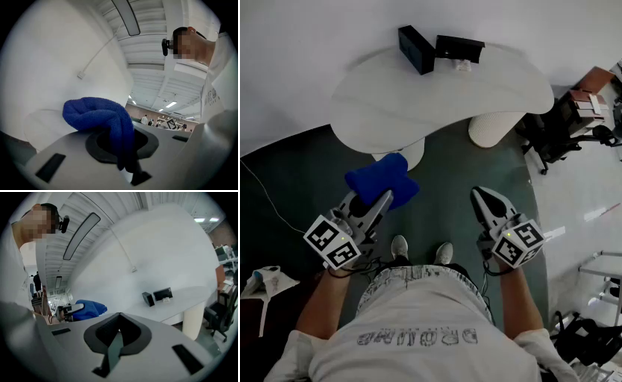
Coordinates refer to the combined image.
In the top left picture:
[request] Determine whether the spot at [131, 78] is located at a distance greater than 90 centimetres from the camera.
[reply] yes
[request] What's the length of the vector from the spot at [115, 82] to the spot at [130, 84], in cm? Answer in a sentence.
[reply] Between the spot at [115, 82] and the spot at [130, 84], the distance is 99.5 centimetres.
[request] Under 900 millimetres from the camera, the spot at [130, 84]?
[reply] no
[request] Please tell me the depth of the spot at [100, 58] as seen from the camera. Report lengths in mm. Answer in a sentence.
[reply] Relative to the camera, the spot at [100, 58] sits at a depth of 884 millimetres.
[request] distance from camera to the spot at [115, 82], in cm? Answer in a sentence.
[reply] The camera sees the spot at [115, 82] at a depth of 139.6 centimetres.
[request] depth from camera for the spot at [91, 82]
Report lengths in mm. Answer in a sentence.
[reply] Relative to the camera, the spot at [91, 82] sits at a depth of 876 millimetres.
